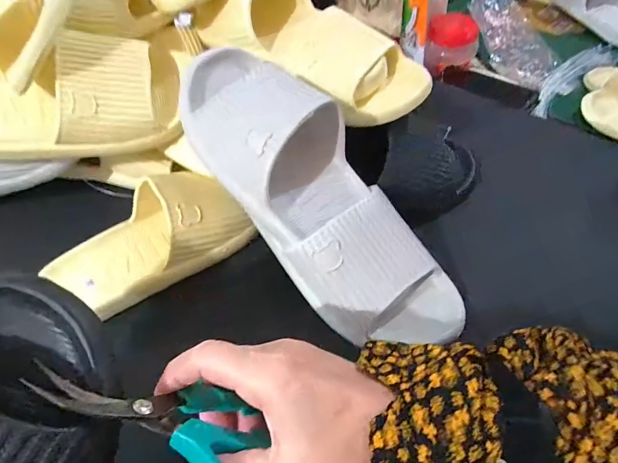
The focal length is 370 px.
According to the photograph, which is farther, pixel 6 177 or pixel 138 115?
pixel 6 177

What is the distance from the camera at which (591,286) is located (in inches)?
16.03

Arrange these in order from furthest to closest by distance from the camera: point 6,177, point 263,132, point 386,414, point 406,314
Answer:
point 6,177 → point 406,314 → point 263,132 → point 386,414

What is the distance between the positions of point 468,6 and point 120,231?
1071 millimetres

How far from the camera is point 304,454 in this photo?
0.17 m

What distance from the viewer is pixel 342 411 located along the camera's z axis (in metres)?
0.18

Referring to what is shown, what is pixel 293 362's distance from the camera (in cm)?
18.6

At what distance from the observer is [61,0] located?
32.8 centimetres

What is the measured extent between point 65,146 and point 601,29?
1.21 meters

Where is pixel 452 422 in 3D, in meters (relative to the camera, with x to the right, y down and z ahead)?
(0.069, 0.092, 0.179)

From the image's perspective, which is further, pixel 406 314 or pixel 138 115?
pixel 138 115

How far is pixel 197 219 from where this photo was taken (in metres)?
0.35

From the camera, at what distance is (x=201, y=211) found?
1.177ft

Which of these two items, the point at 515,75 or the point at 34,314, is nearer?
the point at 34,314

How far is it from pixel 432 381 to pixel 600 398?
98 millimetres

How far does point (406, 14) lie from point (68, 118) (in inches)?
21.86

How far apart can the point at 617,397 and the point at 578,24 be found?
1.10 meters

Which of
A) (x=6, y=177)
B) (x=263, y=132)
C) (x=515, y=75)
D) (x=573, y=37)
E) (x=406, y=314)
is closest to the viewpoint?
(x=263, y=132)

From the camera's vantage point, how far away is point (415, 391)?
19.0cm

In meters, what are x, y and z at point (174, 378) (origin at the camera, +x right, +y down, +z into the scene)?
(-0.073, 0.079, 0.201)

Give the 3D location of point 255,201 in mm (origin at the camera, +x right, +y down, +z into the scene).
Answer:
(-43, -24, 298)

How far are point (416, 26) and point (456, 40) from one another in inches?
4.59

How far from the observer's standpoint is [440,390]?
18.6 cm
